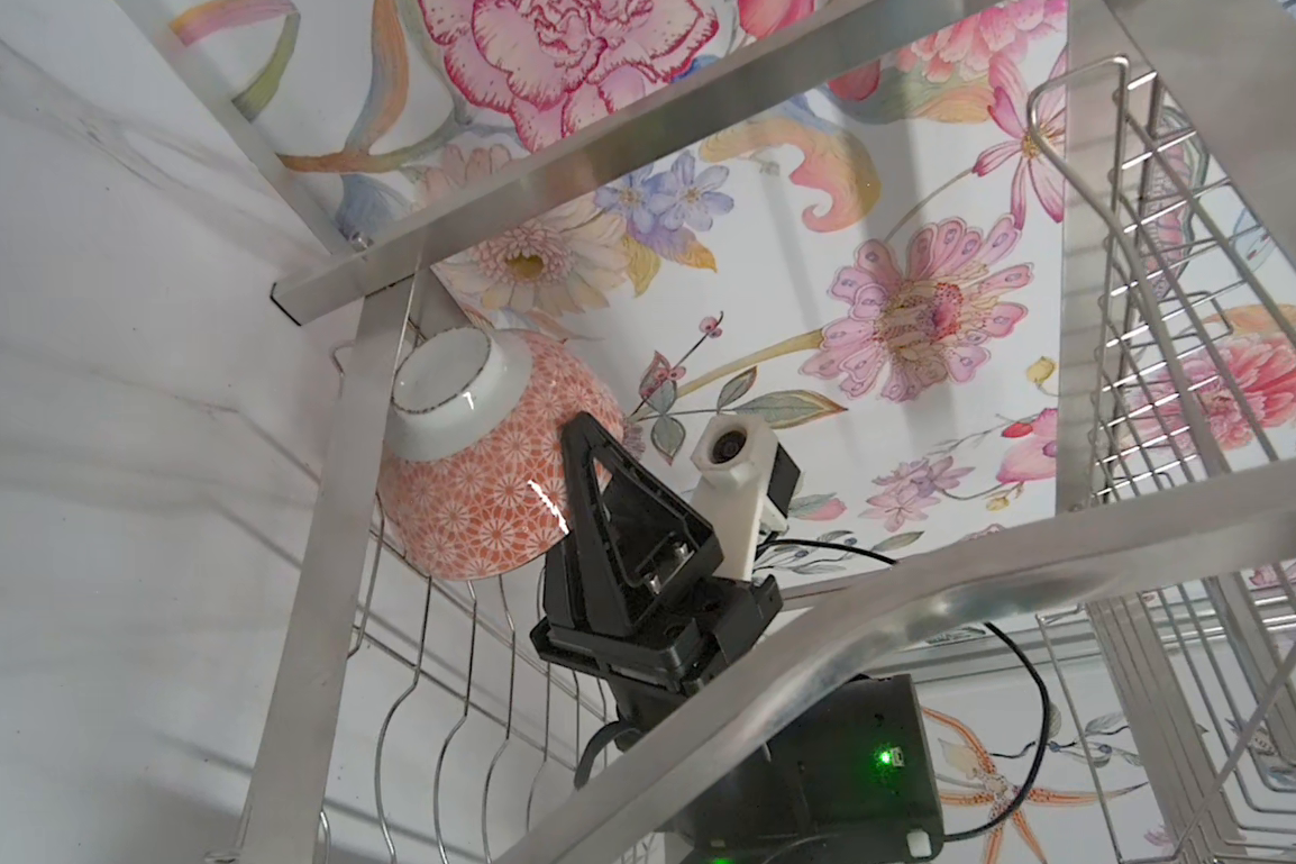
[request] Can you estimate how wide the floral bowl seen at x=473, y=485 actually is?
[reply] About 7.6 centimetres
